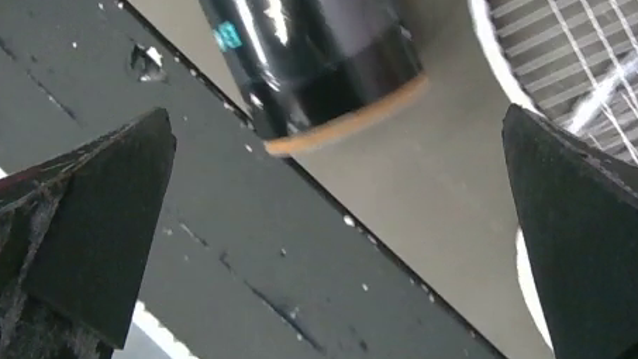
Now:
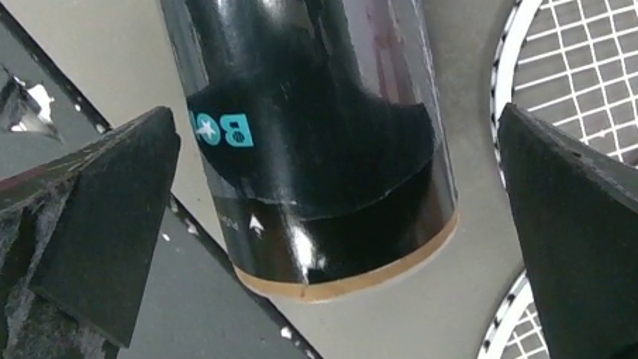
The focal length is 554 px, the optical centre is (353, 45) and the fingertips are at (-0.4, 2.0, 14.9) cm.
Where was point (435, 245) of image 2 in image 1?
[396, 97]
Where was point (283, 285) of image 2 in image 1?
[280, 140]
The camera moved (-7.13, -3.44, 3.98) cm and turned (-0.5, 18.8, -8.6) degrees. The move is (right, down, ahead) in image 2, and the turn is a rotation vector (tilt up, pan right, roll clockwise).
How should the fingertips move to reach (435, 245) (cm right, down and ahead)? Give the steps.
Same point in image 1: (396, 97)
Lens distortion: small
With the camera's turn undone = (396, 97) rotated by (0.5, -18.8, 8.6) degrees = (204, 86)
Disparity in x = 204 - 435 = -231 px
Pixels from centre = 204 - 353 = -149 px
Depth = (focal length · move right - pixels from centre · move ahead) / disparity = (554 · (-7.13) - (-149) · 3.98) / (-231) = (-3950.02 - (-593.02)) / (-231) = -3357 / (-231) = 14.5 cm
Right of the camera = (x - centre x) · depth / focal length = (435 - 353) · 14.5 / 554 = 2.1 cm
Down from the camera = (y - centre y) · depth / focal length = (245 - 45) · 14.5 / 554 = 5.2 cm
Offset = (right, down, depth) - fingertips = (2.1, 5.2, 14.5) - (-0.4, 2.0, 14.9) = (2.5, 3.2, -0.4) cm
Between the fingers? maybe
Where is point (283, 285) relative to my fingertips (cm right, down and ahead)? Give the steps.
Same point in image 1: (280, 140)
Lens distortion: small
With the camera's turn undone = (280, 140) rotated by (0.5, -18.8, 8.6) degrees = (65, 117)
Disparity in x = 65 - 283 = -218 px
Pixels from centre = 65 - 353 = -288 px
Depth = (focal length · move right - pixels from centre · move ahead) / disparity = (554 · (-7.13) - (-288) · 3.98) / (-218) = (-3950.02 - (-1146.24)) / (-218) = -2803.78 / (-218) = 12.9 cm
Right of the camera = (x - centre x) · depth / focal length = (283 - 353) · 12.9 / 554 = -1.6 cm
Down from the camera = (y - centre y) · depth / focal length = (285 - 45) · 12.9 / 554 = 5.6 cm
Offset = (right, down, depth) - fingertips = (-1.6, 5.6, 12.9) - (-0.4, 2.0, 14.9) = (-1.2, 3.6, -2.0) cm
Between the fingers? maybe
